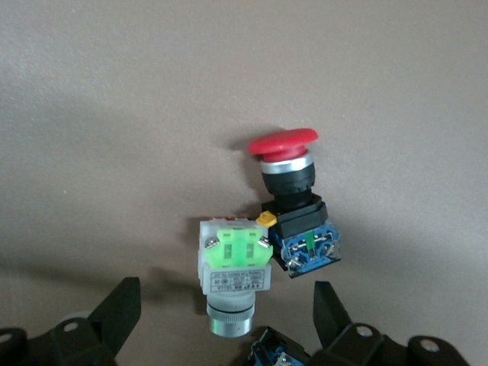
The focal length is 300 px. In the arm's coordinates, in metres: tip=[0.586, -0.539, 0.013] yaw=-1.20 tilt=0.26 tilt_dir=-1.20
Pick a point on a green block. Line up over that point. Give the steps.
Green block: pixel (232, 263)
Going straight down, the gripper lands at: (227, 298)
Error right in the picture ~ 0.001 m
Error up in the picture ~ 0.023 m
Picture right, in the arm's axes = (cos(yaw), sin(yaw)) = (cos(-1.20), sin(-1.20)) = (0.362, -0.932)
Picture up, in the arm's axes = (-sin(yaw), cos(yaw)) = (0.932, 0.362)
Move = error right * picture right + error up * picture up = 0.001 * (0.362, -0.932) + 0.023 * (0.932, 0.362) = (0.022, 0.007) m
Target = tip + move = (0.586, -0.539) + (0.022, 0.007) = (0.608, -0.532) m
Distance to move = sqrt(0.022**2 + 0.007**2) = 0.023 m
Already lined up (within 0.02 m)? 0.023 >= 0.02, so no
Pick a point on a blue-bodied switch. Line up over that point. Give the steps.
Blue-bodied switch: pixel (271, 355)
Going straight down, the gripper lands at: (227, 298)
Error right in the picture ~ 0.026 m
Error up in the picture ~ -0.041 m
Picture right, in the arm's axes = (cos(yaw), sin(yaw)) = (cos(-1.20), sin(-1.20)) = (0.362, -0.932)
Picture up, in the arm's axes = (-sin(yaw), cos(yaw)) = (0.932, 0.362)
Move = error right * picture right + error up * picture up = 0.026 * (0.362, -0.932) + (-0.041) * (0.932, 0.362) = (-0.029, -0.039) m
Target = tip + move = (0.586, -0.539) + (-0.029, -0.039) = (0.557, -0.578) m
Distance to move = sqrt((-0.029)**2 + (-0.039)**2) = 0.049 m
Already lined up (within 0.02 m)? 0.049 >= 0.02, so no
